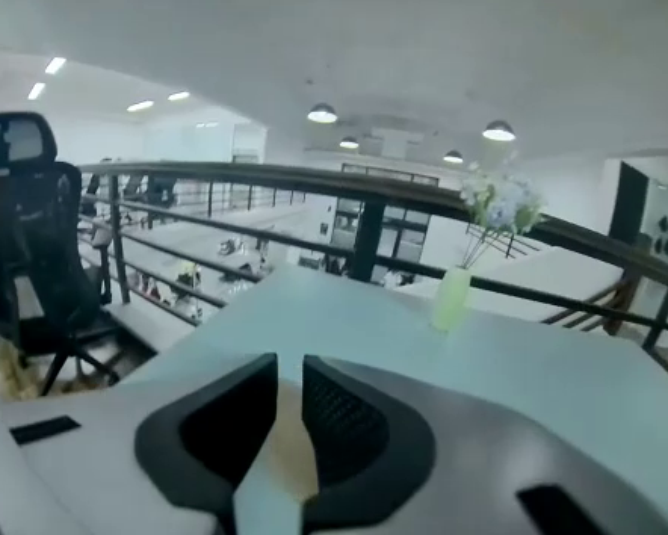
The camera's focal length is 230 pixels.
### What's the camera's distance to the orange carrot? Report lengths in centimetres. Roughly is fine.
This image doesn't seem to have an orange carrot in it.

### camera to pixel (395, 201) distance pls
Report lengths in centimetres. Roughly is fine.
64 centimetres

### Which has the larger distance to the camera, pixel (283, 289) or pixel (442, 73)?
Pixel (442, 73)

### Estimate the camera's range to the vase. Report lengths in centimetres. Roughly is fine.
45 centimetres

